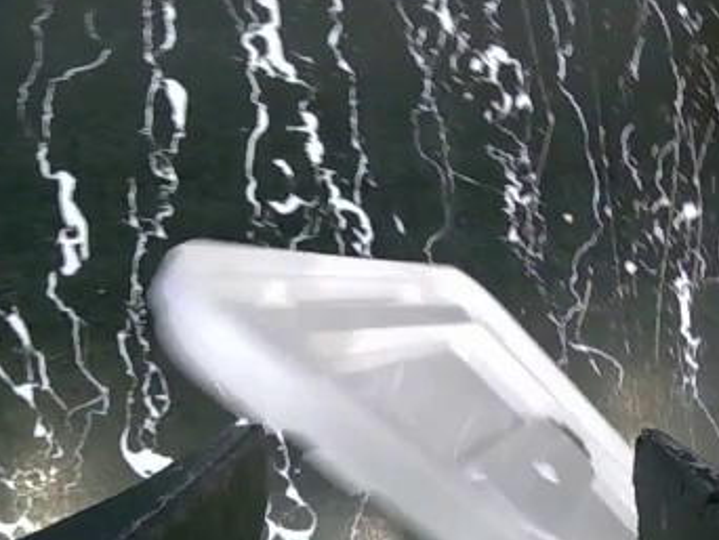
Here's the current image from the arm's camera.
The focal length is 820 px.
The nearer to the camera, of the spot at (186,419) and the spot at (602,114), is the spot at (186,419).
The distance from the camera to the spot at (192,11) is 46.0 cm.
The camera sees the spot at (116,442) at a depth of 41.7 cm.
